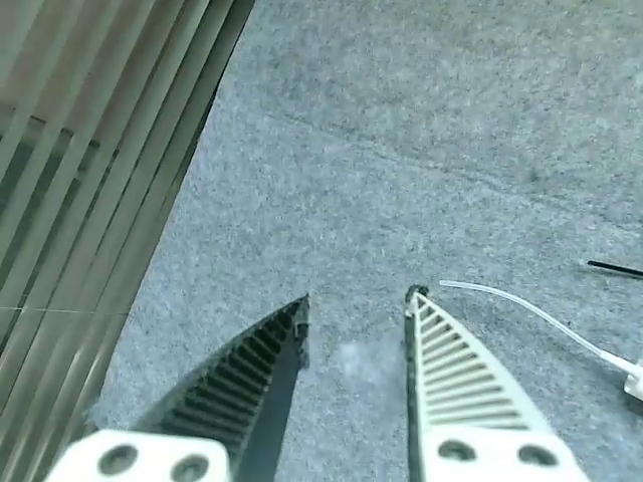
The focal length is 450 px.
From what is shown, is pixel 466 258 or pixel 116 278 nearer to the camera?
pixel 466 258

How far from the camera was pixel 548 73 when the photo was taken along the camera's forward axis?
0.893 ft

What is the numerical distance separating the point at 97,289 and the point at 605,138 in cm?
39.9

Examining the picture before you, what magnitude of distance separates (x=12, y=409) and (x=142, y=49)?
1.042ft

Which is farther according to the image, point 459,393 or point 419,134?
point 419,134

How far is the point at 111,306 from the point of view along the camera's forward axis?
1.368 feet

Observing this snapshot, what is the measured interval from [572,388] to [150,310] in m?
0.315

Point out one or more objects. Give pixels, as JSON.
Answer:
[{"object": "thin white cable", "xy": [536, 310]}]

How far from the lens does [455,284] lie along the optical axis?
27.7 cm

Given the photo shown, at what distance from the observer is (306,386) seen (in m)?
0.314

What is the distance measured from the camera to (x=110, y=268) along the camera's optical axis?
0.403m

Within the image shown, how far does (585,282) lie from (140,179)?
1.121 ft

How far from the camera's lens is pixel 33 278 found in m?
0.358

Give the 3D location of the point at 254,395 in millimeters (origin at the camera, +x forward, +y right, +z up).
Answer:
(97, -14, -33)

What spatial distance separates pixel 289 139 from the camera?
0.347 meters

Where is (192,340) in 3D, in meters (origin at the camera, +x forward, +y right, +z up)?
(0.362, -0.103, -0.080)

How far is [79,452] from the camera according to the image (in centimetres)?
7.4

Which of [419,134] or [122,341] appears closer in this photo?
[419,134]
